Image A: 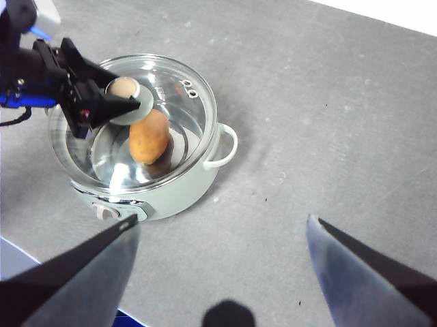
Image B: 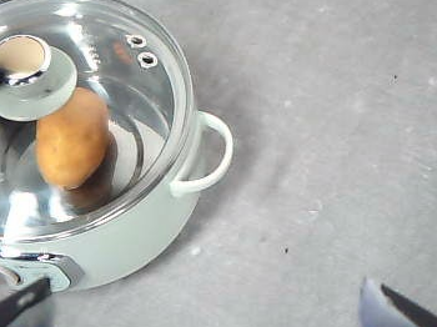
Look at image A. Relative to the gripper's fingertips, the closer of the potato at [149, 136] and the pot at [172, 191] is the pot.
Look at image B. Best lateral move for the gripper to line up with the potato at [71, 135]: left.
